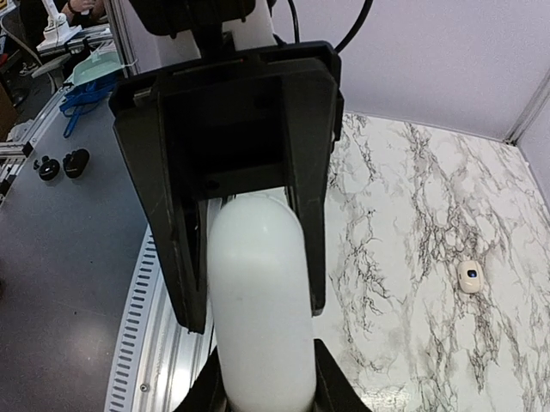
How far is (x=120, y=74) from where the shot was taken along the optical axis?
65.0cm

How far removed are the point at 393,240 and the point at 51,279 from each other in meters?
0.541

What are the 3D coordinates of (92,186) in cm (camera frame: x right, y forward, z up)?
(-31.7, 47.3, 3.1)

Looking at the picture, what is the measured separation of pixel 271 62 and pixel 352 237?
35.3cm

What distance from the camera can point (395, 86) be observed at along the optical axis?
0.597 metres

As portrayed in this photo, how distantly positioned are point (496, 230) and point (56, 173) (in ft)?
2.812

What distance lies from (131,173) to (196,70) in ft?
0.176

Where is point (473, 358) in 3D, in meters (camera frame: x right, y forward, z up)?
(0.300, 0.318, -0.225)

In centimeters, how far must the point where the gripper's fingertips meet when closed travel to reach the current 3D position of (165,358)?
30.2

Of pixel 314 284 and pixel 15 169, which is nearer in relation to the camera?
pixel 314 284

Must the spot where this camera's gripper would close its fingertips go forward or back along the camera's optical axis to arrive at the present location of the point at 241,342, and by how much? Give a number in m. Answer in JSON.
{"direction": "back", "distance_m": 0.032}

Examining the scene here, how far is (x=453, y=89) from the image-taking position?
572 mm

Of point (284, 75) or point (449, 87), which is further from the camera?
point (449, 87)

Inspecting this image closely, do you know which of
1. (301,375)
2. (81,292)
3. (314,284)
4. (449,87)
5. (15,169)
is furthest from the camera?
(449,87)

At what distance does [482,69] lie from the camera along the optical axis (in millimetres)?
510

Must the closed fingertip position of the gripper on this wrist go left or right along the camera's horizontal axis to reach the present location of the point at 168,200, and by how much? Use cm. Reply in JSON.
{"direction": "left", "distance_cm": 3.3}

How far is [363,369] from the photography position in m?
0.323

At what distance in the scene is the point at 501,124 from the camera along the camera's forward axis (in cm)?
62.0

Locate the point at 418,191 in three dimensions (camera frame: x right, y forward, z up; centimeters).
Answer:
(27.1, 48.5, 2.2)

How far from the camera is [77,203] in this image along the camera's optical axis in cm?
45.2

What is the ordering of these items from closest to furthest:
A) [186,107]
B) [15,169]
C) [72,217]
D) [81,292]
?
[186,107] < [81,292] < [72,217] < [15,169]

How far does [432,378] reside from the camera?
0.309m

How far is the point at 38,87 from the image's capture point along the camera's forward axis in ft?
6.854

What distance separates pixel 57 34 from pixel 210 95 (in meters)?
1.217

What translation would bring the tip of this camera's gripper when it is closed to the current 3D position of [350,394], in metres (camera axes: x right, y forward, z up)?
(0.019, -0.033, 0.005)

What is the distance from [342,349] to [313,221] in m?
0.317

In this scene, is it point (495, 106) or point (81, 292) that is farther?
point (495, 106)
